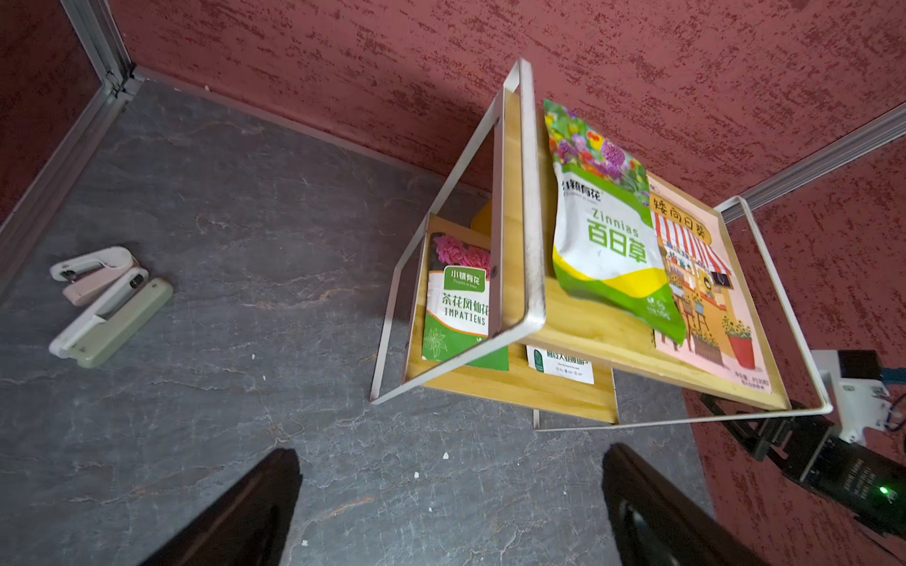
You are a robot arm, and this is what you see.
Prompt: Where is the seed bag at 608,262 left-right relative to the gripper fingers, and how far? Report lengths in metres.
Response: 0.109 m to the right, approximately.

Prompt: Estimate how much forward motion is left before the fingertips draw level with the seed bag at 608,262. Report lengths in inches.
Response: Looks like 5.4 in.

